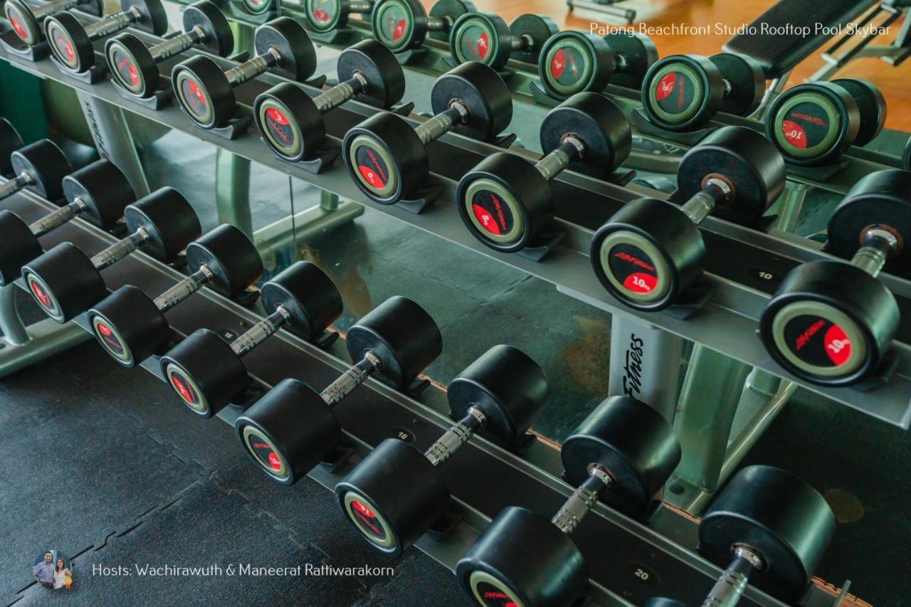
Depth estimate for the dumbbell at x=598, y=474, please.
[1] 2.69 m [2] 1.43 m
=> 2
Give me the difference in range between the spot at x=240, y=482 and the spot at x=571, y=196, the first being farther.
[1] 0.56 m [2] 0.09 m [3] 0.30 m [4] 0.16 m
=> 1
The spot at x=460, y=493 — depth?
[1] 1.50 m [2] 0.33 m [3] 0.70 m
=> 1
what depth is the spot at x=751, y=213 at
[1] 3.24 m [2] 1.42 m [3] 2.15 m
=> 2
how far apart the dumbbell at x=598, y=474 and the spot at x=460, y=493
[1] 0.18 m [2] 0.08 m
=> 1
